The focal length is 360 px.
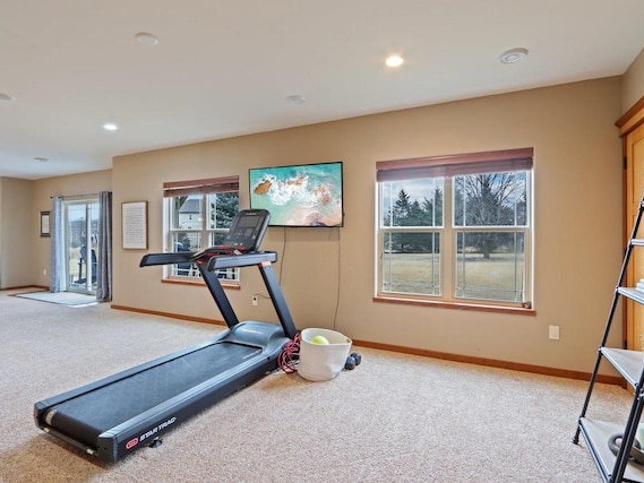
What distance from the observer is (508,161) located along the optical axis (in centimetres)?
327

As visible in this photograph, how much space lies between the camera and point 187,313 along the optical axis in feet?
16.8

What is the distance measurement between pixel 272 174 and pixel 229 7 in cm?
229

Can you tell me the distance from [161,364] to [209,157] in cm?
289

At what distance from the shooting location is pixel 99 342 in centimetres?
405

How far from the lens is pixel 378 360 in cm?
350

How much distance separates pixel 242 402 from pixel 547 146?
3.25 m

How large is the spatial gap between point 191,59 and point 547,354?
3.77 m

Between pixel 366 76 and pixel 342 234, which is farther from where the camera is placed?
pixel 342 234

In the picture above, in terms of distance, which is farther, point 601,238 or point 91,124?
point 91,124

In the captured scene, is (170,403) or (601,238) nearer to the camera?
(170,403)

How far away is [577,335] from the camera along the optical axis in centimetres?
307

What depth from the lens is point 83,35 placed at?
2322 mm

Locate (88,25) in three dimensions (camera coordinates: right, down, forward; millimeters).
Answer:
(-1423, -1319, 2213)

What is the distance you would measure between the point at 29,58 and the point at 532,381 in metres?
4.59

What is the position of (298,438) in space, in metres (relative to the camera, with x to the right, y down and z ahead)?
(-0.14, 1.18, 2.17)

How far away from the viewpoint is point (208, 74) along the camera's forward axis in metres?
2.91

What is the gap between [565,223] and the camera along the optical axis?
309 cm

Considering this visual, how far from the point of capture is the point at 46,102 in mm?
3475

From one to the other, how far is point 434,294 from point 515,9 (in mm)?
2490

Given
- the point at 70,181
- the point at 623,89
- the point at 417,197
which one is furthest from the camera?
the point at 70,181

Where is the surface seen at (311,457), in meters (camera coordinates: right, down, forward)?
(-0.06, 1.19, 1.99)

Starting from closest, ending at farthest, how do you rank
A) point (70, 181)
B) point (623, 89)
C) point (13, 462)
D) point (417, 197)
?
point (13, 462), point (623, 89), point (417, 197), point (70, 181)
